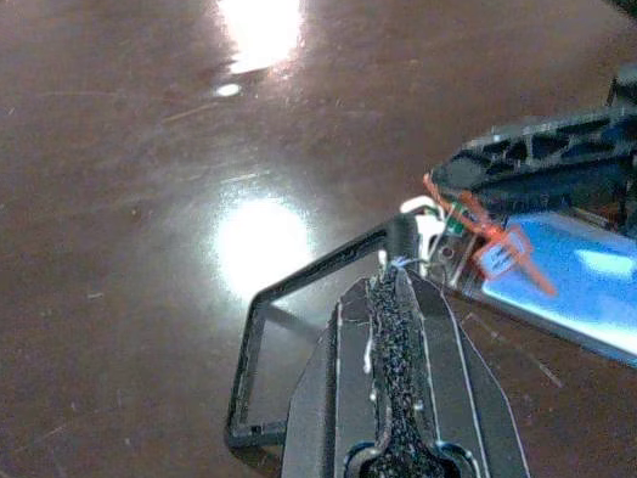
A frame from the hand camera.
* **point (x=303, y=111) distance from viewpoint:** 0.29 metres
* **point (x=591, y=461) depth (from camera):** 0.19 metres
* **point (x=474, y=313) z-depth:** 0.22 metres
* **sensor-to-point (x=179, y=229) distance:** 0.26 metres
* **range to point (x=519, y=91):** 0.29 metres
